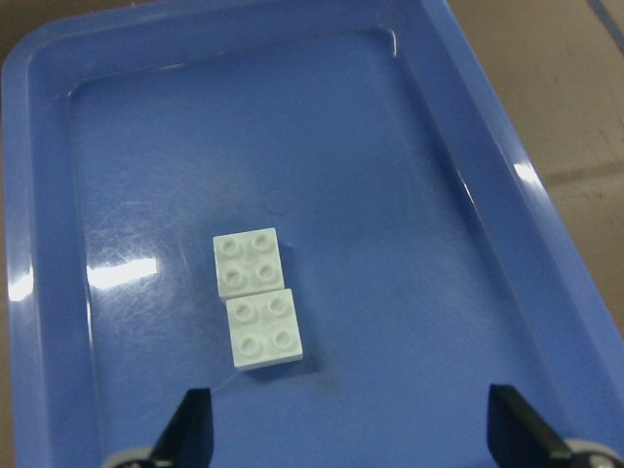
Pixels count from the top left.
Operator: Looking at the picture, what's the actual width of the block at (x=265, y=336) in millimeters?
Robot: approx. 32 mm
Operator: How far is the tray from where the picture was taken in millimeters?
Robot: approx. 281 mm
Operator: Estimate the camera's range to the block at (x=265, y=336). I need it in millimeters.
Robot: approx. 213 mm
